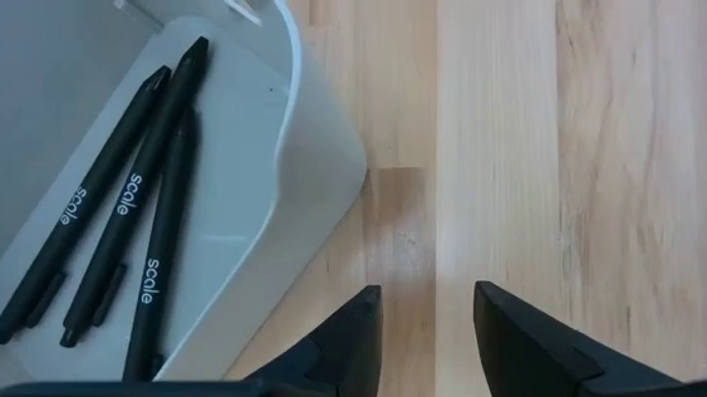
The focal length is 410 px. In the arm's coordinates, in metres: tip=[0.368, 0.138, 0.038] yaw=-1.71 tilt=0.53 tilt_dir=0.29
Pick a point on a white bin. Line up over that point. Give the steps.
White bin: pixel (73, 50)
Where the gripper would land: (442, 297)
Offset right in the picture: about -0.133 m
Offset up in the picture: about 0.093 m
Picture right, in the arm's axes = (cos(yaw), sin(yaw)) = (cos(-1.71), sin(-1.71)) = (-0.139, -0.990)
Picture up, in the arm's axes = (-sin(yaw), cos(yaw)) = (0.990, -0.139)
Move = offset right * picture right + offset up * picture up = -0.133 * (-0.139, -0.990) + 0.093 * (0.990, -0.139) = (0.111, 0.119) m
Goal = tip + move = (0.368, 0.138) + (0.111, 0.119) = (0.479, 0.257) m
Distance to move = sqrt(0.111^2 + 0.119^2) = 0.163 m
Lined up to begin with (within 0.02 m)? 0.163 >= 0.02, so no
